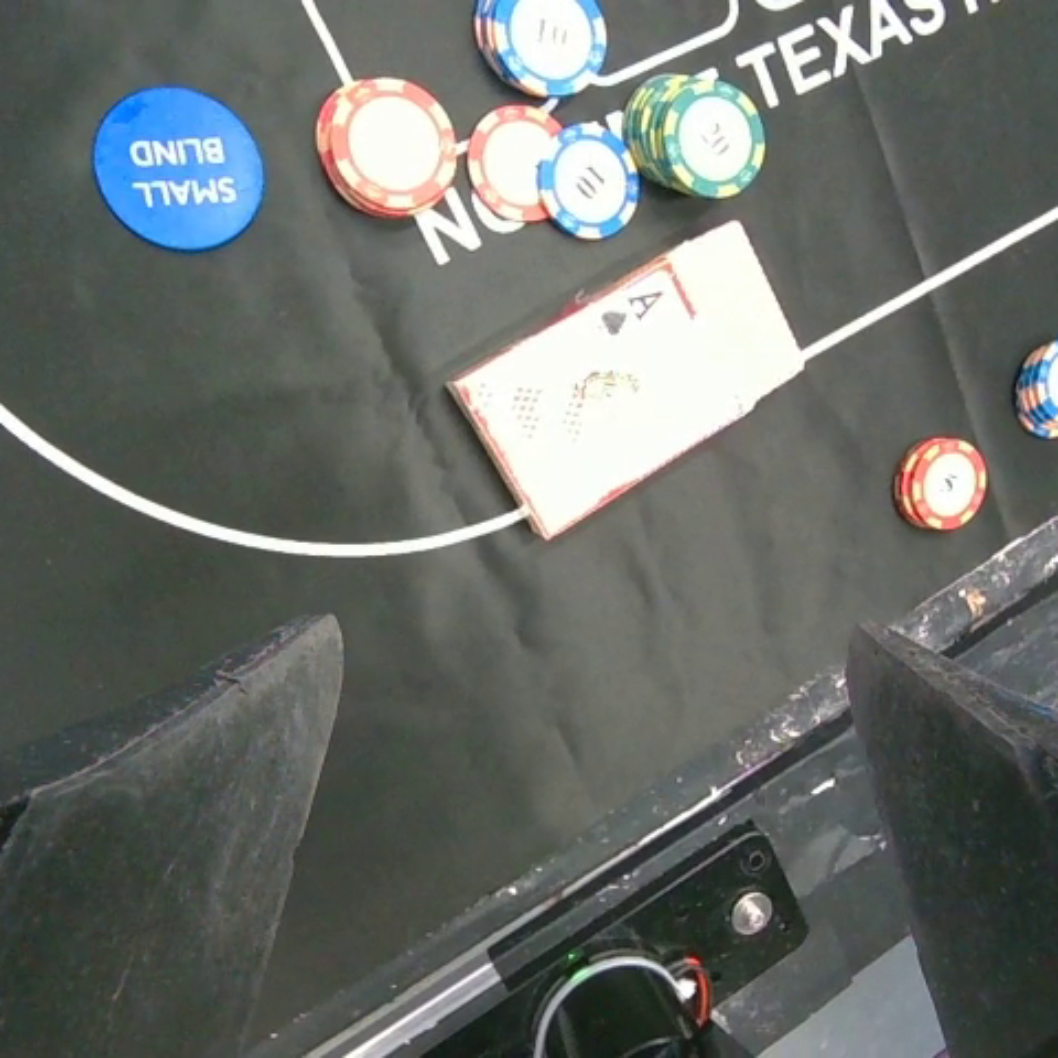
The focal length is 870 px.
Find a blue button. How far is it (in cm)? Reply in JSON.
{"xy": [179, 166], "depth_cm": 27.2}
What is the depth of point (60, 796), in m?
0.075
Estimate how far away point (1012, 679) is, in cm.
43.3
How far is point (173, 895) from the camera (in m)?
0.094
